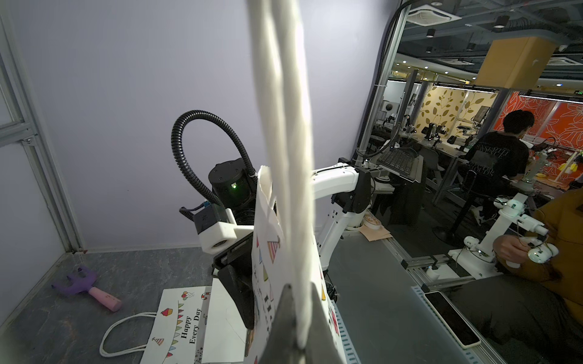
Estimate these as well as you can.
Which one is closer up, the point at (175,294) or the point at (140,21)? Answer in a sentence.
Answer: The point at (140,21) is the nearer one.
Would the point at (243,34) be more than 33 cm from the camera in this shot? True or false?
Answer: True.
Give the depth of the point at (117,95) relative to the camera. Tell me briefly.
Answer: 56.4 cm or so.
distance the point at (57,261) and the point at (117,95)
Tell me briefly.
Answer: Estimated: 53.0 cm.
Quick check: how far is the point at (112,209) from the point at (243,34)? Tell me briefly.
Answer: 67.6 cm or so.
